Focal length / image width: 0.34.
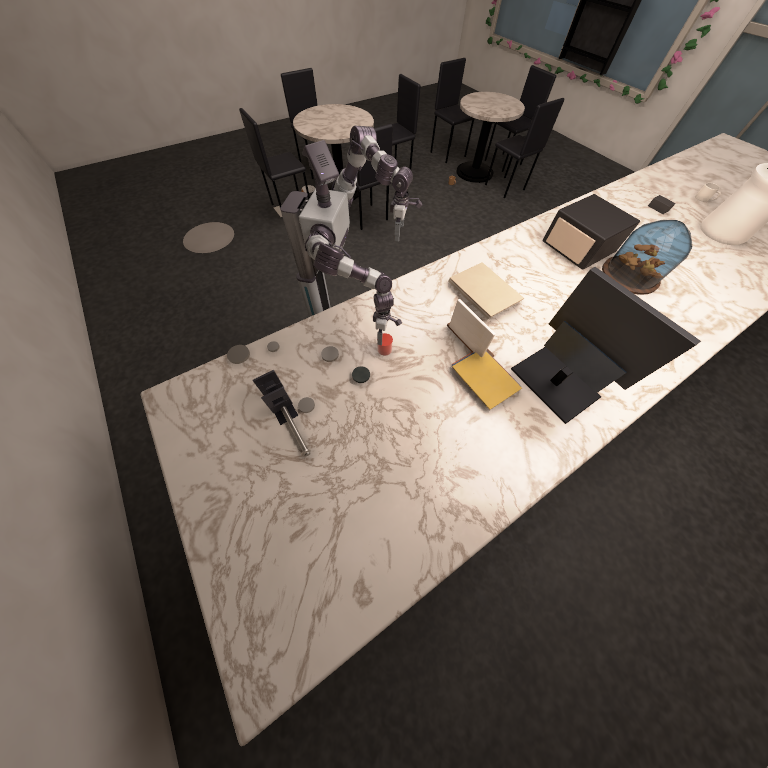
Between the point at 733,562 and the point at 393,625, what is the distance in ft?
7.301

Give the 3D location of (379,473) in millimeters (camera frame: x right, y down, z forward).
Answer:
(-19, 380, 1247)

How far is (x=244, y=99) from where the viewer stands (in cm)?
446.0

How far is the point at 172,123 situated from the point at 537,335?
5855 mm

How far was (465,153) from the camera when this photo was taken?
14.214 ft

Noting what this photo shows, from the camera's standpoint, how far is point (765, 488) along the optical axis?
2124 millimetres

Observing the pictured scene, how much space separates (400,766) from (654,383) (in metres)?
2.287

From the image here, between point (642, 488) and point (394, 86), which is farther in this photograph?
point (394, 86)

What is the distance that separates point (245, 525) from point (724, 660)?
2718 millimetres

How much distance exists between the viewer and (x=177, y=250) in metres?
3.255

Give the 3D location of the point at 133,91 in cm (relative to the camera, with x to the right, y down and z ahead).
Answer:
(-327.2, -382.1, 383.1)

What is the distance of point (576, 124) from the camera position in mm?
4578

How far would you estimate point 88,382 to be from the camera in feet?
7.630

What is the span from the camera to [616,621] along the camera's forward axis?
1.737 m

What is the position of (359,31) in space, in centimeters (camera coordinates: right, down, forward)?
(-38.4, -552.5, 459.7)

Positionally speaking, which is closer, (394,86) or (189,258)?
(189,258)

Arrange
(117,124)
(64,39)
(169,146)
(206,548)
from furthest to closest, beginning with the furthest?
(169,146) → (117,124) → (64,39) → (206,548)

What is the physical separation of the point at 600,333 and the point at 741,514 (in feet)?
7.119

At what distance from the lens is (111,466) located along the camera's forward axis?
6.814 feet

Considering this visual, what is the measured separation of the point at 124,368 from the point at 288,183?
3.085m

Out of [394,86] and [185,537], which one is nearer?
[185,537]

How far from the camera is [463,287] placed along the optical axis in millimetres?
1716

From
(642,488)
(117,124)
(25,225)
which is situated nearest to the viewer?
(642,488)
